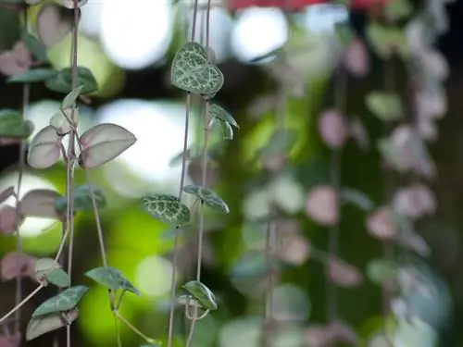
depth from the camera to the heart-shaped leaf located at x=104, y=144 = 32.9 cm.
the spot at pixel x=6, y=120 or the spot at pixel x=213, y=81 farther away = The spot at pixel x=6, y=120.
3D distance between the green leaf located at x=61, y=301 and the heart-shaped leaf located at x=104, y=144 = 4.7 cm.
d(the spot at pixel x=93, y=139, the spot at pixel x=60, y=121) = 1.1 cm.
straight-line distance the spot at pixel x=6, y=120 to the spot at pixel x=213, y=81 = 9.1 cm.
